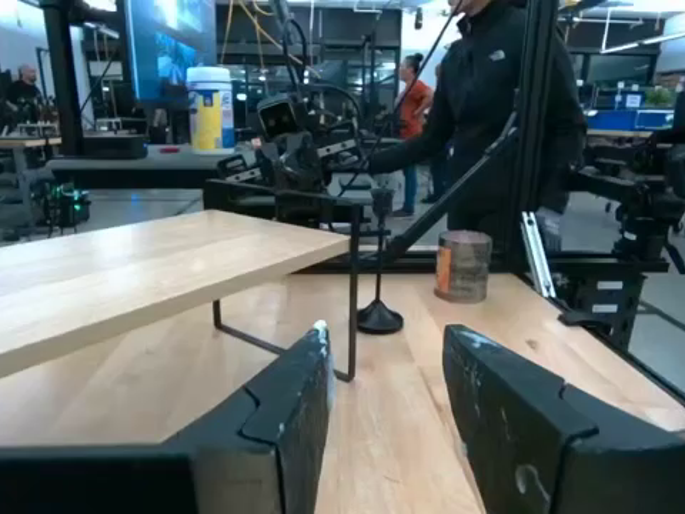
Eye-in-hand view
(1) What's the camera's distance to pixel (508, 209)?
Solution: 78.4 cm
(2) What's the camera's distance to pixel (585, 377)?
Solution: 47.0 cm
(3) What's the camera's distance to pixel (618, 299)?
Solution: 81.2 cm
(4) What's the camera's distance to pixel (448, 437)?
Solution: 37.7 cm
